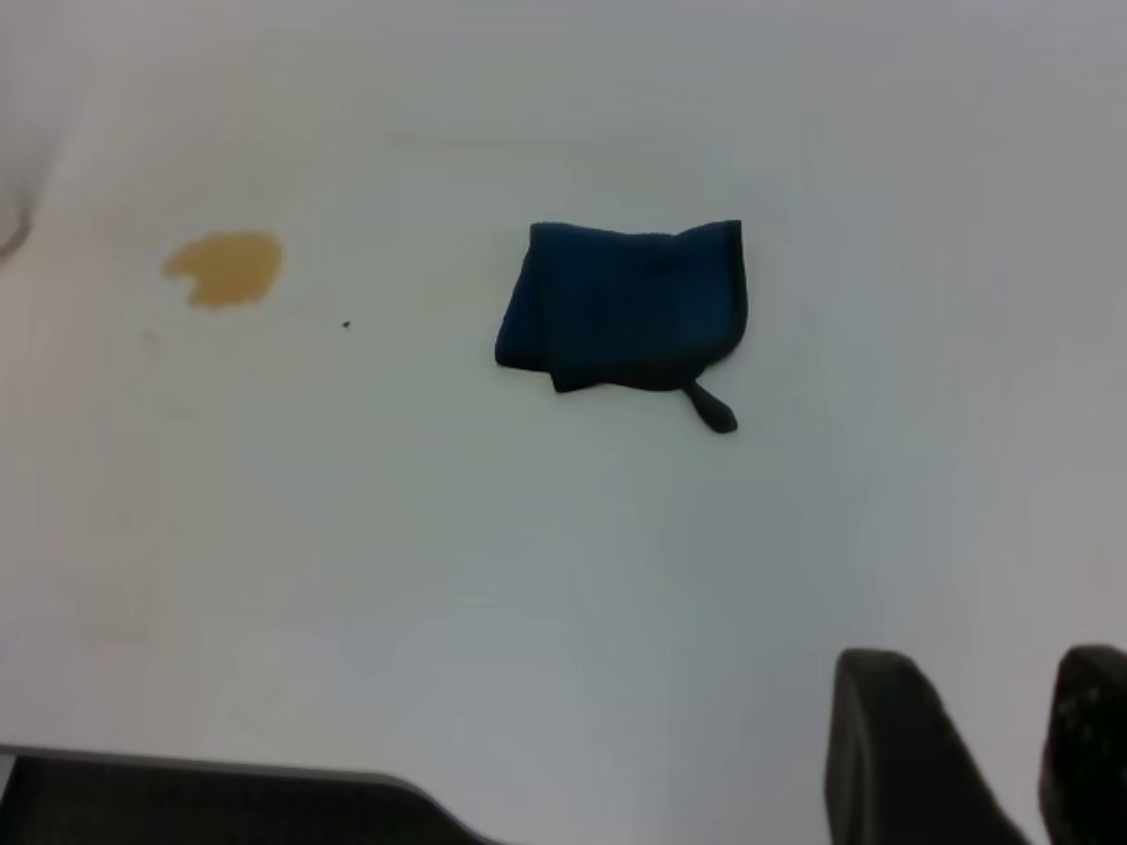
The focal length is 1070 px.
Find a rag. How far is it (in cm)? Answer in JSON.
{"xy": [626, 305], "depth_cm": 57.9}
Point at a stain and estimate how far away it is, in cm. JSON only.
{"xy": [226, 264], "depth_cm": 64.0}
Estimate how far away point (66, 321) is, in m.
0.622
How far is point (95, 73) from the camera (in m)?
0.744
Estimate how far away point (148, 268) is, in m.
0.641
